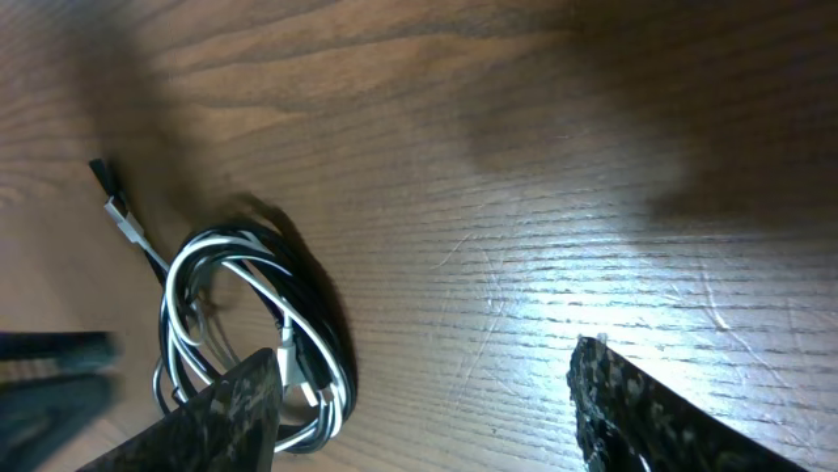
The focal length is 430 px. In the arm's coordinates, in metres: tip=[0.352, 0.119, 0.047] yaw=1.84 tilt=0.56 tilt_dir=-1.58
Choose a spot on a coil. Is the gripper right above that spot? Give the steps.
Coil: pixel (249, 327)
Where the gripper would land: (505, 295)
Gap right in the image: about -0.145 m
Gap up in the image: about -0.054 m
Image right, in the arm's axes = (cos(yaw), sin(yaw)) = (cos(1.84), sin(1.84)) = (-0.266, 0.964)
Image up, in the arm's axes = (-sin(yaw), cos(yaw)) = (-0.964, -0.266)
Move = gap right * image right + gap up * image up = -0.145 * (-0.266, 0.964) + (-0.054) * (-0.964, -0.266) = (0.091, -0.125) m
Target = tip + move = (0.352, 0.119) + (0.091, -0.125) = (0.443, -0.006) m
Distance to move = sqrt(0.091^2 + (-0.125)^2) = 0.155 m
Lined up (within 0.02 m)? 0.155 >= 0.02, so no
